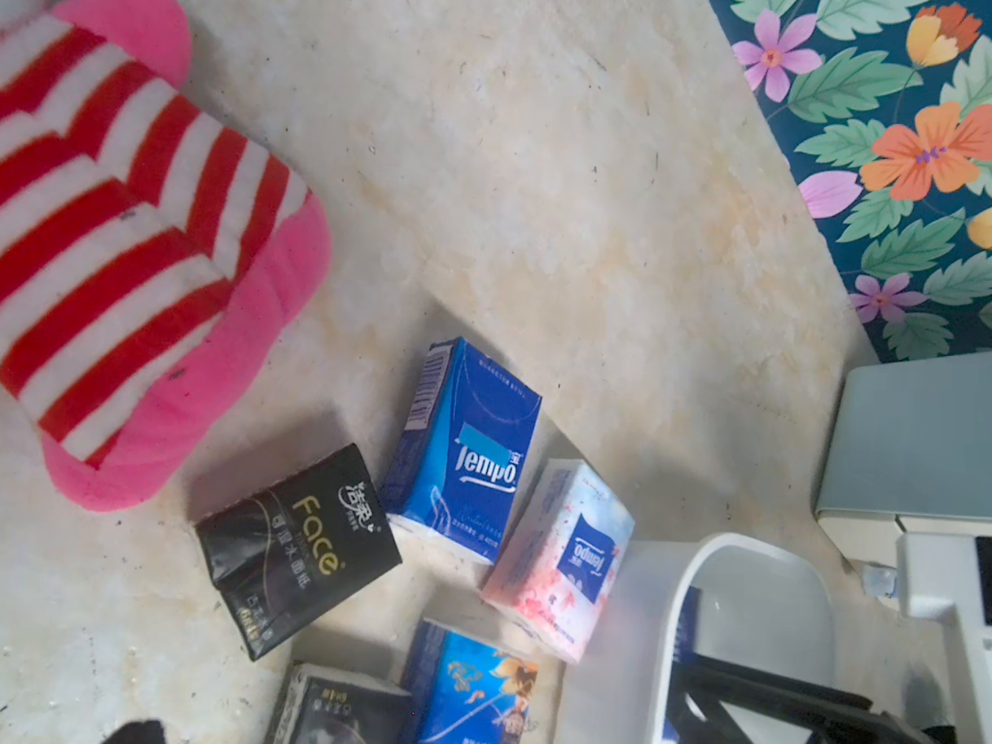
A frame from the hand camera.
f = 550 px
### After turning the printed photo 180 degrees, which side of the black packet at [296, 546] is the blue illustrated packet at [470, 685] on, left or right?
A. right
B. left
B.

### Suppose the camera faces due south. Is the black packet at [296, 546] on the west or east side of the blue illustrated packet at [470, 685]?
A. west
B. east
B.

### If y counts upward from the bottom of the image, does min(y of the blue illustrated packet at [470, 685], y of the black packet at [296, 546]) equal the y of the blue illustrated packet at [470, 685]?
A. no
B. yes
B.

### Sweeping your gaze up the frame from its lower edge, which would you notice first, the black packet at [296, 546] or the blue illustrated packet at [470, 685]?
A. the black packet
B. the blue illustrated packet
B.

